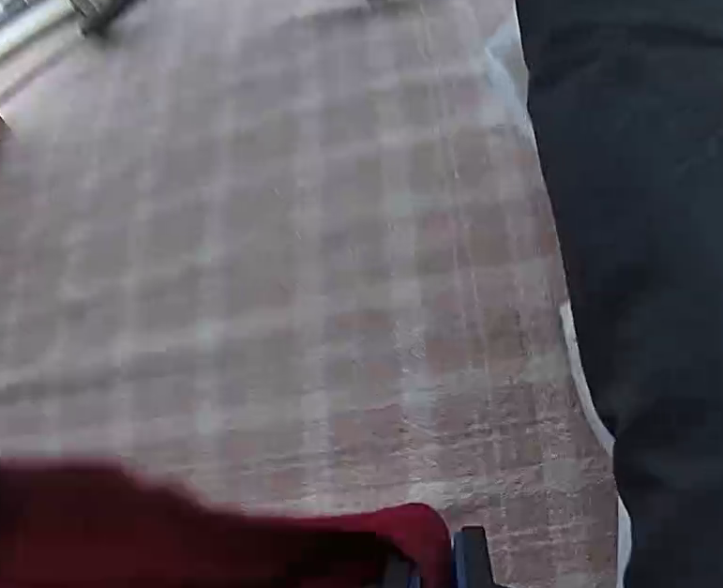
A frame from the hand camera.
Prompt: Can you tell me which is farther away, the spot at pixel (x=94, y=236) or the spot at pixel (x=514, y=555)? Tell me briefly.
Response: It would be the spot at pixel (x=94, y=236).

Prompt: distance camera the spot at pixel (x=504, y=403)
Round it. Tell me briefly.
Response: The spot at pixel (x=504, y=403) sits about 0.19 m away.

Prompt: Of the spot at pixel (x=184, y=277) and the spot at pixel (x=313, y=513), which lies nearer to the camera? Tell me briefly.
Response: That would be the spot at pixel (x=313, y=513).

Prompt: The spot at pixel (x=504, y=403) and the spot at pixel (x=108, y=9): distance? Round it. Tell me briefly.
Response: They're about 0.39 m apart.

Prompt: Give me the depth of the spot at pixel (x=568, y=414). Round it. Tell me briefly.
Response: Roughly 0.18 m from the viewpoint.

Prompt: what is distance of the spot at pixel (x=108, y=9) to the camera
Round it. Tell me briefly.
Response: I'd say 0.37 m.

